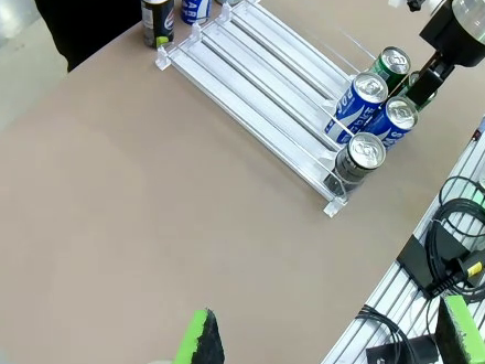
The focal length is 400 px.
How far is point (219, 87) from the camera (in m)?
0.620
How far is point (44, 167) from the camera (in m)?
0.508
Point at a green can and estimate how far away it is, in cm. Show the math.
Pixel: (391, 65)
Endpoints: (377, 57), (404, 78)
Size in the image = √((404 − 377)² + (78 − 57)²) = 34 px
Actual size ≈ 5.1 cm
Depth = focal length × actual size ÷ size in the image = 400 × 5.1 ÷ 34 = 60.0 cm
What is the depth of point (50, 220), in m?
0.489
